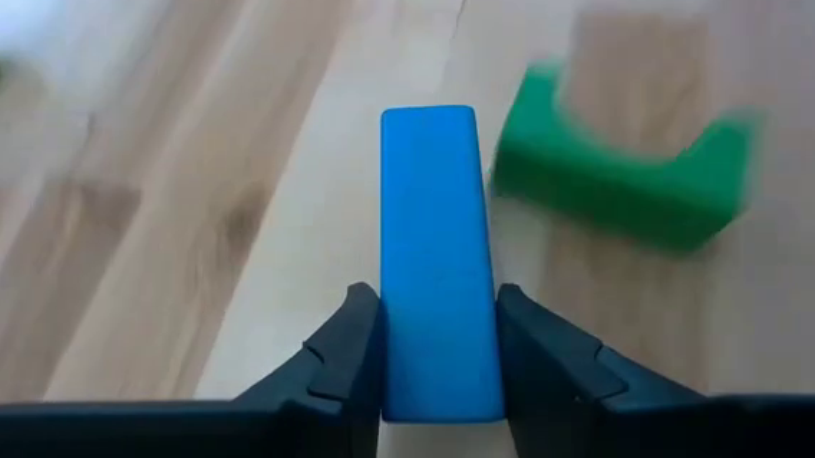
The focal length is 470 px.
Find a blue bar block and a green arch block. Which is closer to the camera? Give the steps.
Blue bar block: pixel (442, 389), depth ≈ 9.0 cm
Green arch block: pixel (666, 201), depth ≈ 11.6 cm
Depths: 9.0 < 11.6
Answer: blue bar block
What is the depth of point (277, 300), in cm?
13.8
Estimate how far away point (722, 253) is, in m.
0.136
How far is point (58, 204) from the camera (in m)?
0.157
